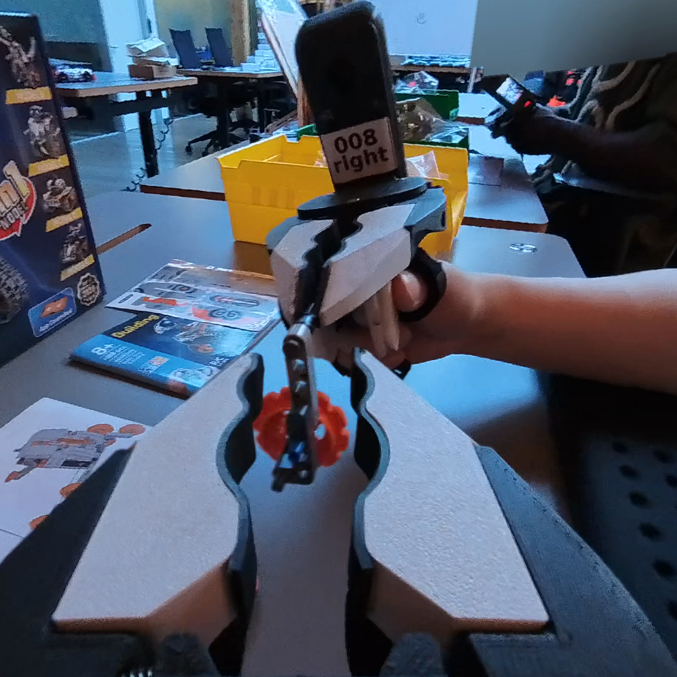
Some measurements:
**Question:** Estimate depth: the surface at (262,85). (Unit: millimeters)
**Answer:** 4593 millimeters

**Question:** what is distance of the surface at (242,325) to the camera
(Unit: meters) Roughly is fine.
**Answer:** 0.43 meters

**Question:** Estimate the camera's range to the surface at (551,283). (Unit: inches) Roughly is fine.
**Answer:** 13 inches

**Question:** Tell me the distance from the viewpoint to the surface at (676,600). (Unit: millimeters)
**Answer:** 196 millimeters

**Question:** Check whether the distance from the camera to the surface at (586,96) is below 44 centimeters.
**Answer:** nope

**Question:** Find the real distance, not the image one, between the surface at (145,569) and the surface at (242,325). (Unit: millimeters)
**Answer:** 371 millimeters

